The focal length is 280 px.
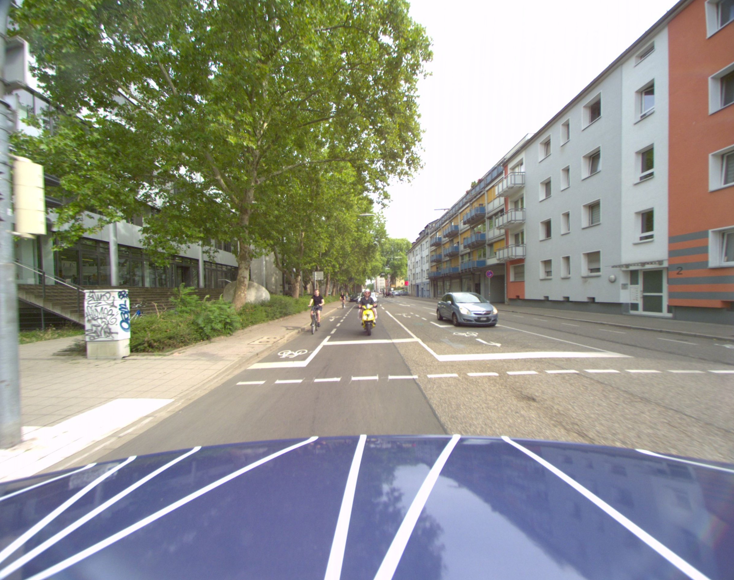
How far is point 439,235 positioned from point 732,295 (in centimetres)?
3628

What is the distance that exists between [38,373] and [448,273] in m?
36.8

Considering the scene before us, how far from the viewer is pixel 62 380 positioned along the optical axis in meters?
5.33

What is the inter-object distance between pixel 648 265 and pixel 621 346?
23.8 ft

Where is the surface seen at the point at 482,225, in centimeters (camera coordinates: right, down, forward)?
(1246, -685, 2994)

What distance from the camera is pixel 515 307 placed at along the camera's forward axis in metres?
22.9

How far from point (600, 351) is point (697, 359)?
168 cm

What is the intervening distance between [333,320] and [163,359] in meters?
10.6

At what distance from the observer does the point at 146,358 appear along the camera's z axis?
22.3 feet

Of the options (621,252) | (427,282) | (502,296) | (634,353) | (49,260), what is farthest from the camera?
(427,282)

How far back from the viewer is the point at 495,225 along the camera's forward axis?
89.5ft

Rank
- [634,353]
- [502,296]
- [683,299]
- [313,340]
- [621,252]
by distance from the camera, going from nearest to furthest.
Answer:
[634,353]
[313,340]
[683,299]
[621,252]
[502,296]

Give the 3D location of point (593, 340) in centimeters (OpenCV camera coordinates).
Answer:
(726, 163, 888)

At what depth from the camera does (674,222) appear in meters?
11.3

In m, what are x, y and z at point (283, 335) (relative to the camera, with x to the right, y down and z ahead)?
(-3.31, 1.80, 10.94)

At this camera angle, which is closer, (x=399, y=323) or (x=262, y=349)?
(x=262, y=349)

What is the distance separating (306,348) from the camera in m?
8.63

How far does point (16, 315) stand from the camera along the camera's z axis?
34.4 feet

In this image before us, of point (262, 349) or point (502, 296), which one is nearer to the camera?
point (262, 349)

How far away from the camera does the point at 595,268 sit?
50.7 feet

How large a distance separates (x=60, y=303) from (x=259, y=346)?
30.5ft

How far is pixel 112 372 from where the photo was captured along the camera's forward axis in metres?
5.90
